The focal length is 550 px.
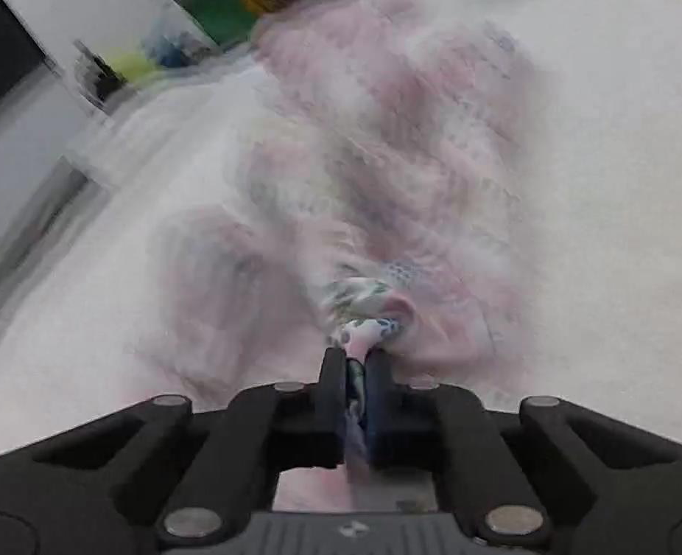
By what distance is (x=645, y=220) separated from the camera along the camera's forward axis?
0.593 feet

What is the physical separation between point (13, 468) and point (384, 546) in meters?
0.05

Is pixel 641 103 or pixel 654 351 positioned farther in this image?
pixel 641 103

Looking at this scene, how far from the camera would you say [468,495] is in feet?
0.21

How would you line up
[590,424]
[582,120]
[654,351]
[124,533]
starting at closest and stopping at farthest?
[124,533]
[590,424]
[654,351]
[582,120]

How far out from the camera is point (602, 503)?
5.8cm

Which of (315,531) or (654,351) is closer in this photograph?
(315,531)

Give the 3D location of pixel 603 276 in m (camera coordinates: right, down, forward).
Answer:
(0.092, 0.001, 0.177)

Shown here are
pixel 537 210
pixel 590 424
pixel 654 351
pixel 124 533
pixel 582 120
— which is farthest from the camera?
pixel 582 120

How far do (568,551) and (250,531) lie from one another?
0.117 feet

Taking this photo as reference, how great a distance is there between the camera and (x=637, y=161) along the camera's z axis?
201 mm

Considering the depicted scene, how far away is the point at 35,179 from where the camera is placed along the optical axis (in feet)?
6.81

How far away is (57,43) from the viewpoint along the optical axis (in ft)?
7.62

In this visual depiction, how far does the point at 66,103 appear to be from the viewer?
227.1 cm

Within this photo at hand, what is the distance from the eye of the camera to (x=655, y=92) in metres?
0.22

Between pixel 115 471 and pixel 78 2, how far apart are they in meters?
3.16

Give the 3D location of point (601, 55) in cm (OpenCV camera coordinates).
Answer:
(14.6, -12.2, 26.4)

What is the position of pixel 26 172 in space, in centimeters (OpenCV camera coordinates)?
(-134.8, -42.1, 203.8)

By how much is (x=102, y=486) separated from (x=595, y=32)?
33.7 centimetres

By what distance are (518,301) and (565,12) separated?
9.91 inches

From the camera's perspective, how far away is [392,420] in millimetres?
96

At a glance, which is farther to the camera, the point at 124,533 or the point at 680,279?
the point at 680,279

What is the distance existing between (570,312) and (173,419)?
5.52 inches
